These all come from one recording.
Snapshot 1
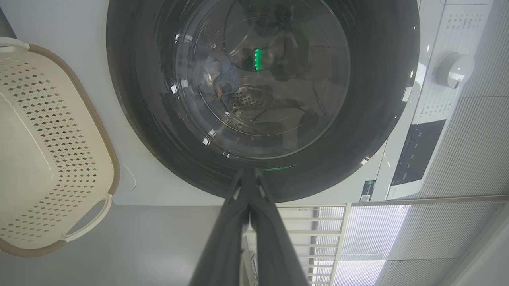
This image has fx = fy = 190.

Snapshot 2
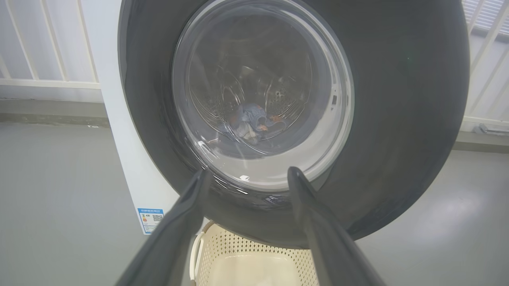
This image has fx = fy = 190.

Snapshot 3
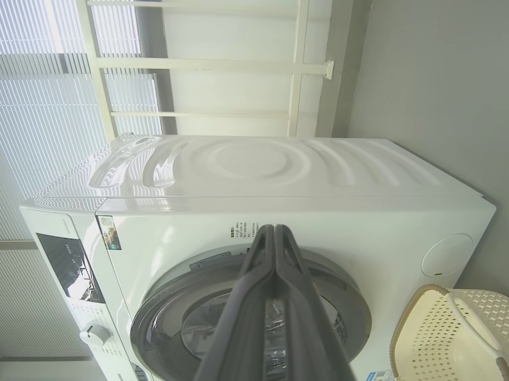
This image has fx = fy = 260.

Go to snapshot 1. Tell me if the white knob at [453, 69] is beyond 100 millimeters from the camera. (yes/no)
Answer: Yes
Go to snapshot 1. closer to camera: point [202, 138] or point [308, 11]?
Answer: Going with point [308, 11].
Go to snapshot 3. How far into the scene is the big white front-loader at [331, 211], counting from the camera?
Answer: About 421 millimeters from the camera.
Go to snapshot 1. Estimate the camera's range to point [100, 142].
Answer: It's roughly 392 millimeters from the lens.
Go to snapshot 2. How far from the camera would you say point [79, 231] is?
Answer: I'd estimate 586 millimeters.
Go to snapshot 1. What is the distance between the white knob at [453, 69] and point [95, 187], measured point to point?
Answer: approx 698 millimeters
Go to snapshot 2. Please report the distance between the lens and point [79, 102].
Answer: Maybe 1224 millimeters.
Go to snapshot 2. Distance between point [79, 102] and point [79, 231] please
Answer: Roughly 1063 millimeters in a straight line.
